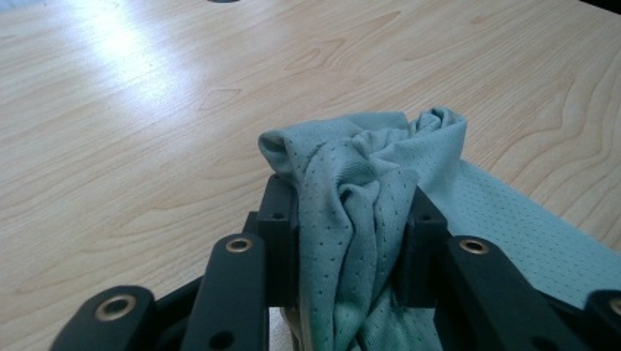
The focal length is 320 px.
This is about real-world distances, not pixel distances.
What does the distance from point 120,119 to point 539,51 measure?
315 millimetres

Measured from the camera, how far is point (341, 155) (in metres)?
0.089

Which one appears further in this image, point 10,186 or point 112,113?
point 112,113

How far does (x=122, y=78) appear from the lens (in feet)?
0.733

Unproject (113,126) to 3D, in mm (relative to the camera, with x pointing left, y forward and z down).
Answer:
(122, 195, -31)

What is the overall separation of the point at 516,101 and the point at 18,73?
34.9cm

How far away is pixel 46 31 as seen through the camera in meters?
0.257

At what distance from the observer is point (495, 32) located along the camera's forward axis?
267mm

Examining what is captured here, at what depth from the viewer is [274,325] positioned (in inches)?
4.46

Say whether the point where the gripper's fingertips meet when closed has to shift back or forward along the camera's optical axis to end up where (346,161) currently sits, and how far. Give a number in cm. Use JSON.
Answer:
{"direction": "back", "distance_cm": 2.5}

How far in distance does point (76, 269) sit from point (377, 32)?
0.845 feet

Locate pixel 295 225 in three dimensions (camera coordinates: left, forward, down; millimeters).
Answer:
(4, 81, 13)

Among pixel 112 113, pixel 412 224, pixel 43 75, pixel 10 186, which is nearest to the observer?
pixel 412 224

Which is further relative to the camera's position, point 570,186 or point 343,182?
point 570,186

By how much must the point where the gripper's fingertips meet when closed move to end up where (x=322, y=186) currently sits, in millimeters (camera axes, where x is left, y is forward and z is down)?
(6, -29, -5)

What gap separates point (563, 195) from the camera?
0.172m

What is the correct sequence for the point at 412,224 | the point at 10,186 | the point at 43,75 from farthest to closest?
the point at 43,75, the point at 10,186, the point at 412,224

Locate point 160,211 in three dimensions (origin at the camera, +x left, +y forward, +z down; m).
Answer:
(0.076, 0.161, 0.018)

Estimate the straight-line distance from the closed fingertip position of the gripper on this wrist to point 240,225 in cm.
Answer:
6.4

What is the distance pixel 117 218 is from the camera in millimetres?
158

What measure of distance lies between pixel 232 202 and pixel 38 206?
0.323ft

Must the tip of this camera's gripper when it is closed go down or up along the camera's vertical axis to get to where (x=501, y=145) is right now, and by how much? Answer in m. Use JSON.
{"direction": "up", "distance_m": 0.026}

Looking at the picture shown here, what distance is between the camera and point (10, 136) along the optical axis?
0.189 m

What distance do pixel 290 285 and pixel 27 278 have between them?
13.6cm

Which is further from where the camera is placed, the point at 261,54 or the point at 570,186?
the point at 261,54

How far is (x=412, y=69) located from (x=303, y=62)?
8.1 centimetres

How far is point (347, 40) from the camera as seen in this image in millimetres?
256
